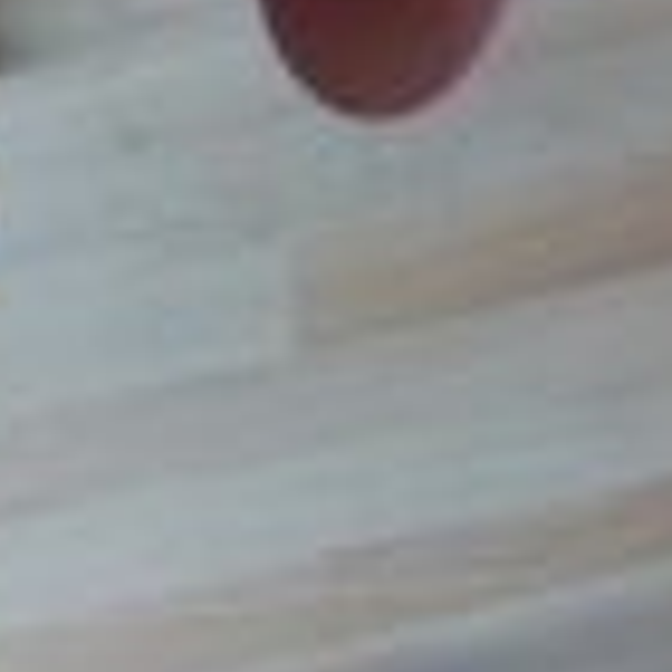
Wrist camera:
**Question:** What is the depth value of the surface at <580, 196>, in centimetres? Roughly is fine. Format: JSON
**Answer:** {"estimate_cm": 45}

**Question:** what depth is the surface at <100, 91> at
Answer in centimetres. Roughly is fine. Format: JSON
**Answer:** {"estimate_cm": 41}

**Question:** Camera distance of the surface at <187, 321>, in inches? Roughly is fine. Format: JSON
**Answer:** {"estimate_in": 18}

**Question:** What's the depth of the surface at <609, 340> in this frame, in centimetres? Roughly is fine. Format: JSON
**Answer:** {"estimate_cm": 47}

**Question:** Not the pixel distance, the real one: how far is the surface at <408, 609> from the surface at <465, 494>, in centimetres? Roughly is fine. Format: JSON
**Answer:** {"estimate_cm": 5}

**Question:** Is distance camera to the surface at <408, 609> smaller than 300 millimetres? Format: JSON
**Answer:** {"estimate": false}

